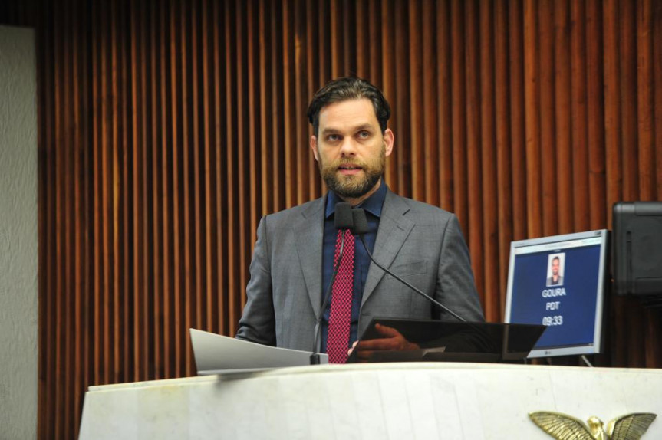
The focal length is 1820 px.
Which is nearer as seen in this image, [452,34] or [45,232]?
[452,34]

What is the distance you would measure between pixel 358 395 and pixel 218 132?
6729 millimetres

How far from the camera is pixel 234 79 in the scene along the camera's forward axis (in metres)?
9.62

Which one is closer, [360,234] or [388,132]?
[360,234]

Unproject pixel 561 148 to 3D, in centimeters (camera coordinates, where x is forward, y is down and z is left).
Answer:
(717, -28, -91)

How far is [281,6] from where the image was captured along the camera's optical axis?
9.32 metres

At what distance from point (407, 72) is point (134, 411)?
4994 millimetres

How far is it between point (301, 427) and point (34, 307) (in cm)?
828

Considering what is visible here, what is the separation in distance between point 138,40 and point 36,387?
229 centimetres

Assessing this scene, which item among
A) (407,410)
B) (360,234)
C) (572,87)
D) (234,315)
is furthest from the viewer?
(234,315)

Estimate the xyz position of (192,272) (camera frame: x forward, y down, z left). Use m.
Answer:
(9.79, 0.28, 0.75)

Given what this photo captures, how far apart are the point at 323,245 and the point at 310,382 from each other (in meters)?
1.86

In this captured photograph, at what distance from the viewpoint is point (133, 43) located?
34.1ft

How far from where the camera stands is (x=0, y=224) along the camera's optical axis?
10922 mm

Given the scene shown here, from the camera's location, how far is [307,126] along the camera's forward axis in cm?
905

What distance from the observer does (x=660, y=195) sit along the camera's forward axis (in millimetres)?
6663

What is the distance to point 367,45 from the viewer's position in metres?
8.63

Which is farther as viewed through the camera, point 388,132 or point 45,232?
point 45,232

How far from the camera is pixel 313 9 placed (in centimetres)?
903

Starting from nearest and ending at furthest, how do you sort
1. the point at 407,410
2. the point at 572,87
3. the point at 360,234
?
the point at 407,410 < the point at 360,234 < the point at 572,87

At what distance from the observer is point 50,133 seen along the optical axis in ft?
36.4

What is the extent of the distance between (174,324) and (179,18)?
170 centimetres

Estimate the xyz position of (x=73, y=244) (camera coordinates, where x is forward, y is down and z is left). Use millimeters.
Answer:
(10901, 150, 1547)
